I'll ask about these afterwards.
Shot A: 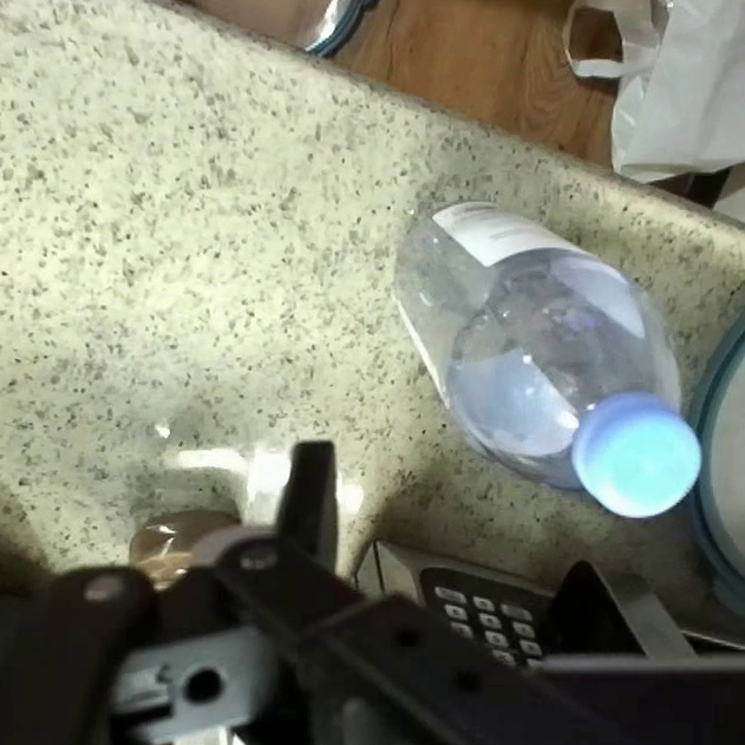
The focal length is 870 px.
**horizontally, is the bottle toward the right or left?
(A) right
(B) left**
(A) right

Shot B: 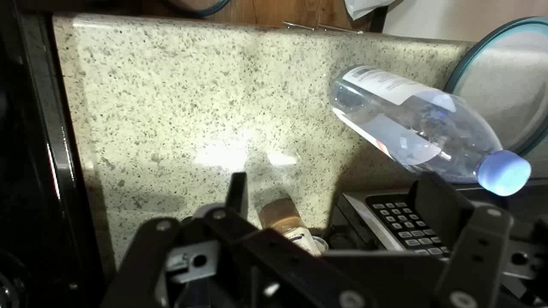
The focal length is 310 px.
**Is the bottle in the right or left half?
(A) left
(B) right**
(B) right

